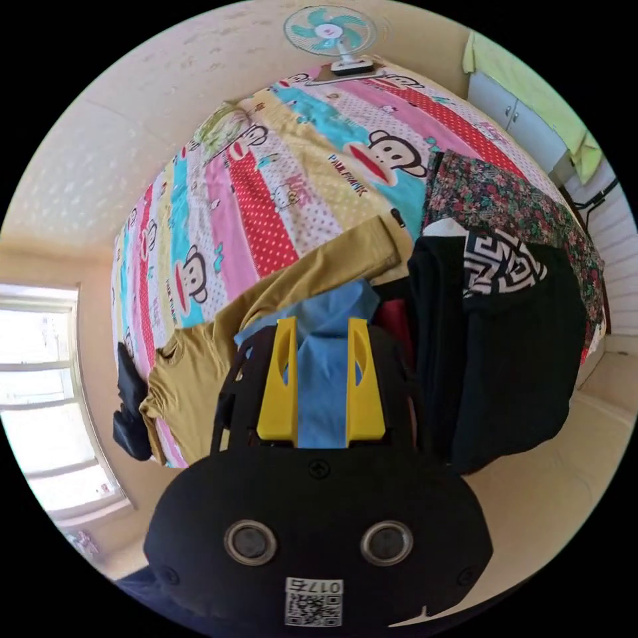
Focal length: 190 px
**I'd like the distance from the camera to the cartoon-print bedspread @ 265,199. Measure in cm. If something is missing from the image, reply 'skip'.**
approx. 43.6 cm

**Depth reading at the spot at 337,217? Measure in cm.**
approx. 38.2 cm

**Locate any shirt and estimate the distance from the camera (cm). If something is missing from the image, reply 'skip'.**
199,372, 48.7 cm

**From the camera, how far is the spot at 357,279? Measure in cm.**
approx. 31.4 cm

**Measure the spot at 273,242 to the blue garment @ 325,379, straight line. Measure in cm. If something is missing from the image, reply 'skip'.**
approx. 34.5 cm

